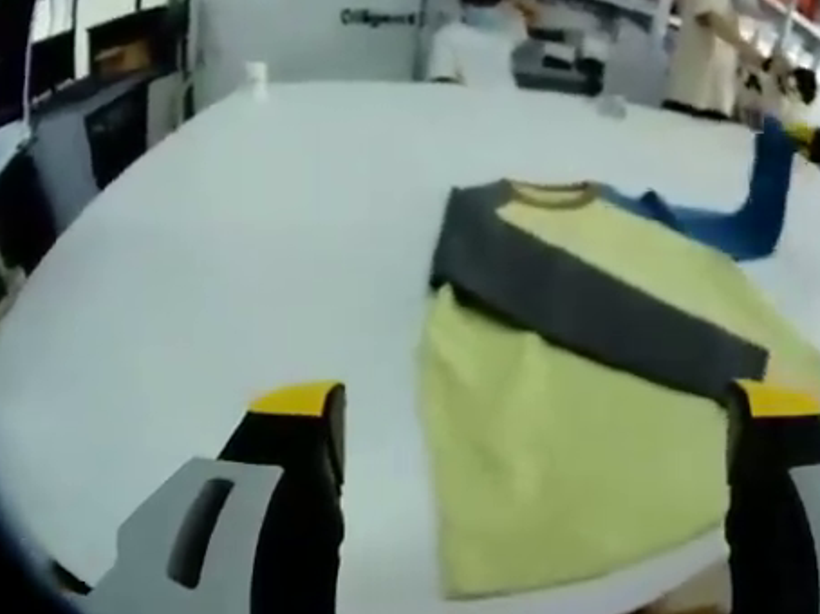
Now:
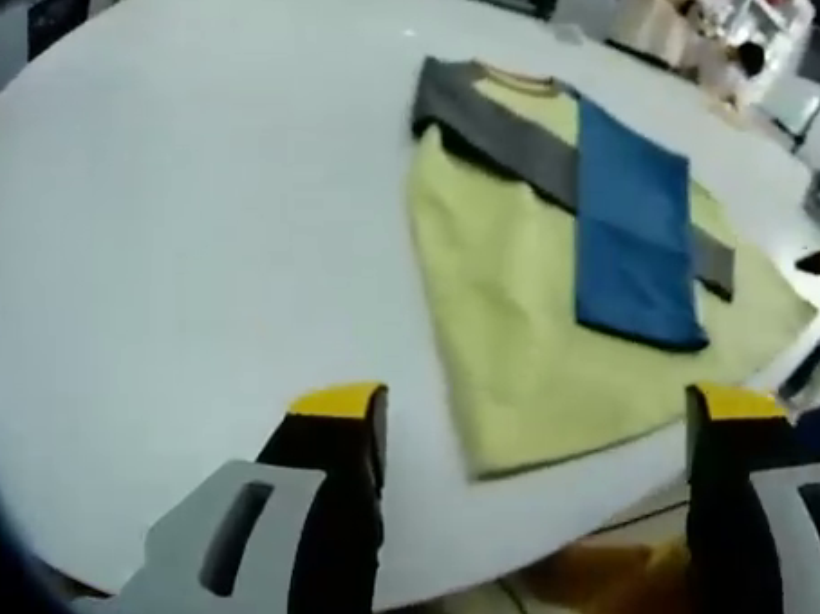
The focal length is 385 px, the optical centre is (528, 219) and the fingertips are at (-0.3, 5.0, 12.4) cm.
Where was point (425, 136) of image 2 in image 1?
[440, 292]
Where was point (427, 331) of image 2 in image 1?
[424, 483]
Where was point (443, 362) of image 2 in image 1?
[435, 506]
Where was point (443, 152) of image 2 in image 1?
[455, 309]
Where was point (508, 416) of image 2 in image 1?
[483, 552]
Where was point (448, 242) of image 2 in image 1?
[450, 407]
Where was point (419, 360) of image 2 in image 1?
[416, 504]
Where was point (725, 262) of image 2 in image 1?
[751, 371]
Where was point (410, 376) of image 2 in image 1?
[406, 512]
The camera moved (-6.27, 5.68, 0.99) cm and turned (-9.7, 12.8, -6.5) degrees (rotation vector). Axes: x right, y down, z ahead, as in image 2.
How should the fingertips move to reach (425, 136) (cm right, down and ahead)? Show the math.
Same point in image 1: (440, 292)
Lens distortion: small
Without the rotation = (440, 292) rotated by (9.7, -12.8, 6.5) degrees = (341, 213)
Disparity in x = 341 - 425 = -84 px
Pixels from centre = 341 - 528 = -187 px
Depth = (focal length × move right - pixels from centre × move ahead) / disparity = (385 × (-6.27) - (-187) × 0.99) / (-84) = (-2413.95 - (-185.13)) / (-84) = -2228.82 / (-84) = 26.5 cm
Right of the camera ≈ -7.3 cm
Down from the camera ≈ -5.9 cm
From the fingertips = (right, down, depth) - fingertips = (-7.3, -5.9, 26.5) - (-0.3, 5.0, 12.4) = (-7.0, -10.9, 14.1) cm
Between the fingers? no
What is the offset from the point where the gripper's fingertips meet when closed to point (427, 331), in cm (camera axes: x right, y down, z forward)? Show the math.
Same point in image 1: (424, 483)
Lens distortion: too large to triangulate
Depth by eye ≈ 15.8 cm
Right of the camera ≈ -4.4 cm
Down from the camera ≈ 4.9 cm
From the fingertips = (right, down, depth) - fingertips = (-4.4, 4.9, 15.8) - (-0.3, 5.0, 12.4) = (-4.1, -0.1, 3.4) cm
Between the fingers? no
